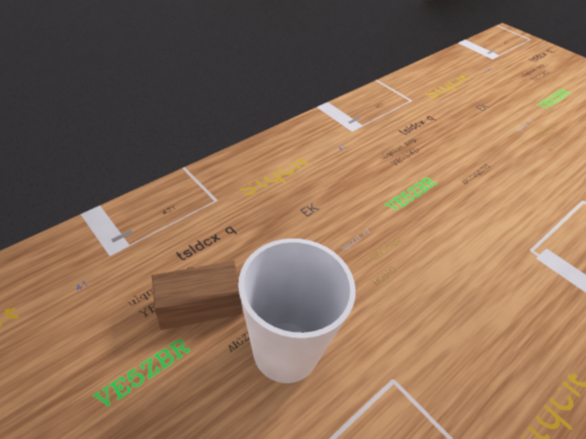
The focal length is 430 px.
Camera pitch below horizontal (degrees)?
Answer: 48
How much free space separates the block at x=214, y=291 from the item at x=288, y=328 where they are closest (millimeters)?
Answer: 17
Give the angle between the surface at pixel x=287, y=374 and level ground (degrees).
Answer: 83
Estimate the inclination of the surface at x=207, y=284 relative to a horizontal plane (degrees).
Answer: 0
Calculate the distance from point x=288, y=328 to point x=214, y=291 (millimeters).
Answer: 64
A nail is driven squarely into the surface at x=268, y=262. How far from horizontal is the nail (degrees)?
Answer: 7
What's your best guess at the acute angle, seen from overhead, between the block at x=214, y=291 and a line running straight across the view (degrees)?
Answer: 16
